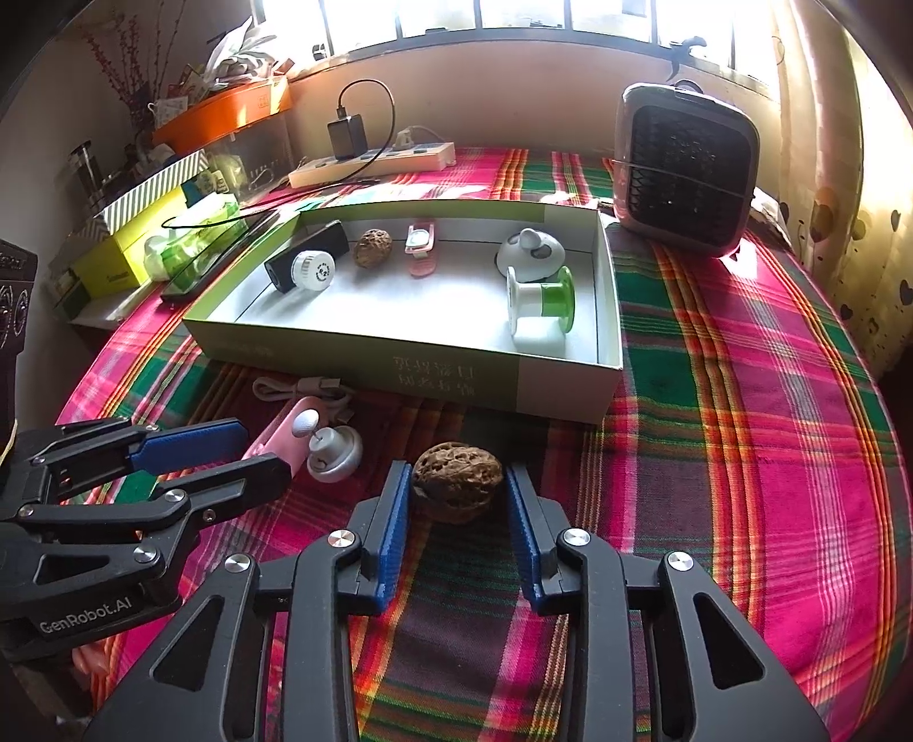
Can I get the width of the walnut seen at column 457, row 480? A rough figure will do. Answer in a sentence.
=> For the walnut seen at column 457, row 480, the width is 27mm.
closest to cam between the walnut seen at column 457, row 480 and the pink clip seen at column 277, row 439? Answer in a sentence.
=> Of the walnut seen at column 457, row 480 and the pink clip seen at column 277, row 439, the lower depth value goes to the walnut.
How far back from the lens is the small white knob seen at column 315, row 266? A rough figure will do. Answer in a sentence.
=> The small white knob seen at column 315, row 266 appears at a camera distance of 209mm.
